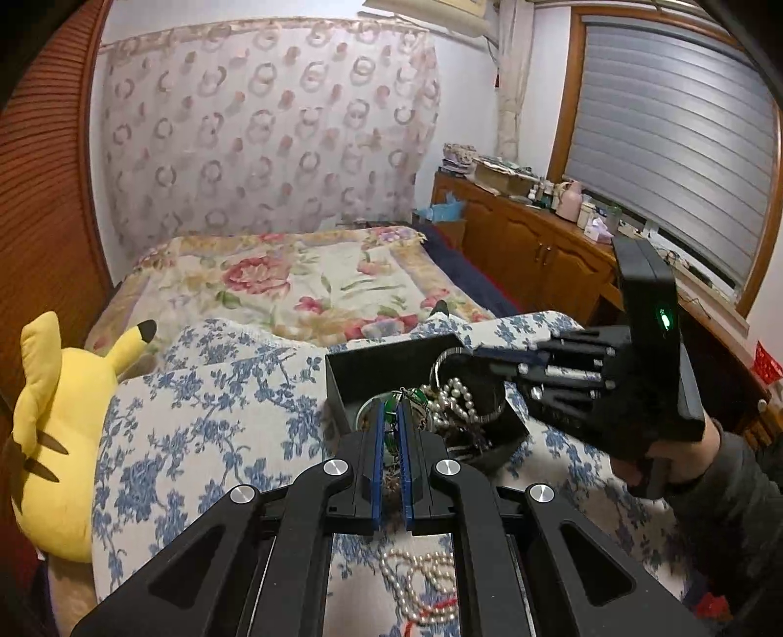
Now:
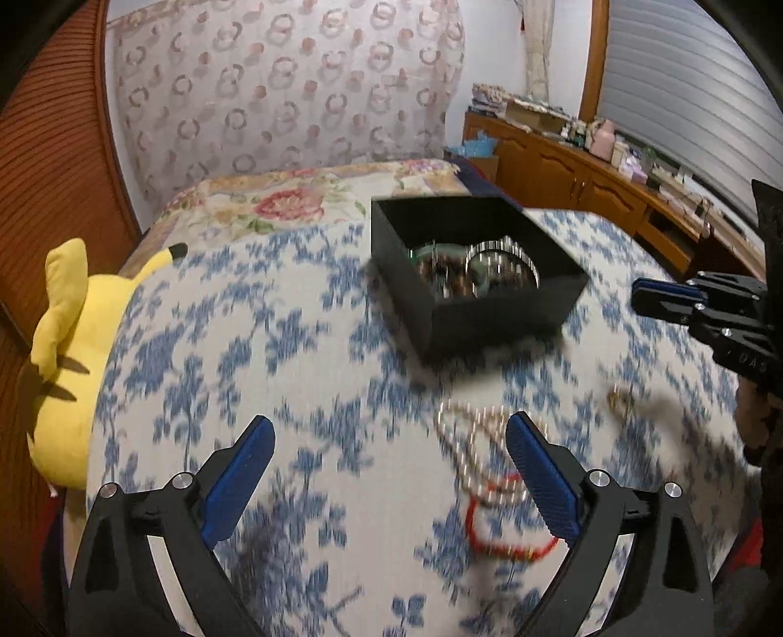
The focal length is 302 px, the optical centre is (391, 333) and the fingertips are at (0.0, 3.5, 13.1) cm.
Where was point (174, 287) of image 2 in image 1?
[148, 408]
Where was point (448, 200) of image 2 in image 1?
[396, 347]
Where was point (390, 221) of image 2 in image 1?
[337, 380]
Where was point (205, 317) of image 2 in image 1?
[180, 452]
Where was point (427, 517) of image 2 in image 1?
[375, 632]
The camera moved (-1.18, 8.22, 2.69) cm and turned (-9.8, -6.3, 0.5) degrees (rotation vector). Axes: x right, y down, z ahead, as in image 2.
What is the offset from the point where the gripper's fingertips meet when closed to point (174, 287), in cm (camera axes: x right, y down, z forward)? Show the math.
In image 1: (148, 408)
Lens distortion: too large to triangulate
Estimated depth ≈ 23.4 cm
Right of the camera ≈ -20.9 cm
Down from the camera ≈ -4.4 cm
Offset = (right, down, depth) − fingertips = (-20.9, -4.4, 23.4) − (0.0, 3.5, 13.1) = (-20.9, -7.9, 10.3) cm
Between the fingers? no
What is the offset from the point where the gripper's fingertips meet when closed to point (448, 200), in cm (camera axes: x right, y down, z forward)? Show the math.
In image 1: (396, 347)
Lens distortion: too large to triangulate
Estimated depth ≈ 24.0 cm
Right of the camera ≈ 5.0 cm
Down from the camera ≈ -11.5 cm
Offset = (right, down, depth) − fingertips = (5.0, -11.5, 24.0) − (0.0, 3.5, 13.1) = (5.0, -15.0, 10.9) cm
Between the fingers? no
